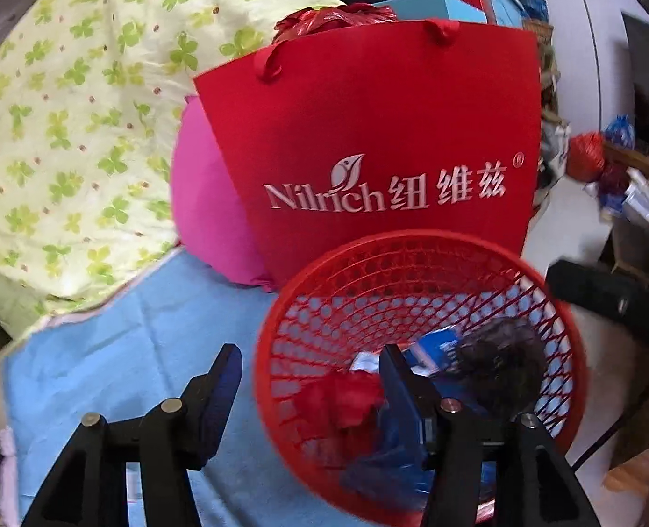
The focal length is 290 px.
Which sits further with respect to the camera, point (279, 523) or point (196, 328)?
point (196, 328)

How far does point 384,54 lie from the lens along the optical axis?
16.1cm

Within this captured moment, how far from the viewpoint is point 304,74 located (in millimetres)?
183

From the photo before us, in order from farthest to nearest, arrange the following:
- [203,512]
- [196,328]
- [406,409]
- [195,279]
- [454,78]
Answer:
1. [195,279]
2. [196,328]
3. [203,512]
4. [454,78]
5. [406,409]

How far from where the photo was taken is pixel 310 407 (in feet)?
0.591

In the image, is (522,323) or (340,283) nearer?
(522,323)

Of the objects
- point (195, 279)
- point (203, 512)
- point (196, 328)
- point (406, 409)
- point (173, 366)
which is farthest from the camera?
point (195, 279)

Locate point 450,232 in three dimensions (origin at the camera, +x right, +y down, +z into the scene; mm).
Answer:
(115, -29, 244)

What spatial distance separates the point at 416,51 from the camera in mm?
157

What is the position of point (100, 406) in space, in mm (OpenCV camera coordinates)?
(-364, 231, 318)

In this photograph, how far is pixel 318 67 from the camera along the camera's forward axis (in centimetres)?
17.7

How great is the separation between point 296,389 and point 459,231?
0.704 feet

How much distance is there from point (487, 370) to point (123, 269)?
0.829 m

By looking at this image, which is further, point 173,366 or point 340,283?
point 173,366

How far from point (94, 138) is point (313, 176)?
2.764 feet

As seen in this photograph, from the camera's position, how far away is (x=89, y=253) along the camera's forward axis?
0.622 meters

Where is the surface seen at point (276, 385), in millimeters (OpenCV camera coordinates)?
(-30, 79, 173)

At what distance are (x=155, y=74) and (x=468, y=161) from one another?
2.322 ft

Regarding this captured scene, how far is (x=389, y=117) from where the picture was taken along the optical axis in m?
0.198

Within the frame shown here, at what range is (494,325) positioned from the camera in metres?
0.196

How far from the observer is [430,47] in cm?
15.4

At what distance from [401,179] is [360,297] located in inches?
4.62

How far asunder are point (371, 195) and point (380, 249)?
0.163 feet
